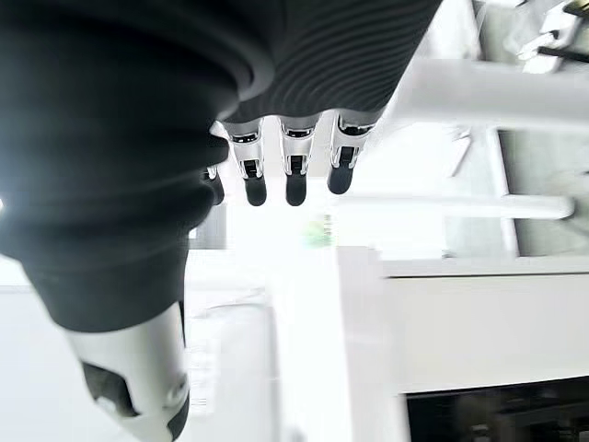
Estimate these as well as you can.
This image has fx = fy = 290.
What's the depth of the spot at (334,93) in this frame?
The z-distance from the camera to the spot at (334,93) is 3.3 inches.
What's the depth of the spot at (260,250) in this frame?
The z-distance from the camera to the spot at (260,250) is 30.1 inches.
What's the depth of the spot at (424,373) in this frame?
The z-distance from the camera to the spot at (424,373) is 10.3 inches.
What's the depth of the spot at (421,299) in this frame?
The z-distance from the camera to the spot at (421,299) is 10.6 inches.
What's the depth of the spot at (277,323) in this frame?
The z-distance from the camera to the spot at (277,323) is 28.7 inches.
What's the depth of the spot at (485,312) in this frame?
The z-distance from the camera to the spot at (485,312) is 10.8 inches.
